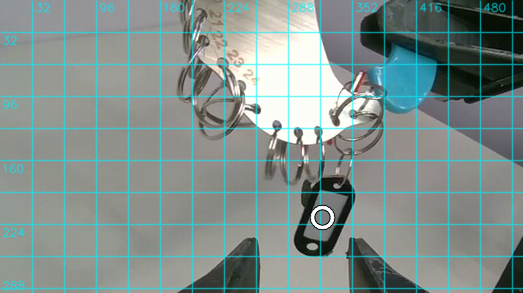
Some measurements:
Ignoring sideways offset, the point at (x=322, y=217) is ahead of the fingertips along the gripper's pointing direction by 36 mm.
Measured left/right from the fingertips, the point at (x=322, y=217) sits 9 mm to the right.
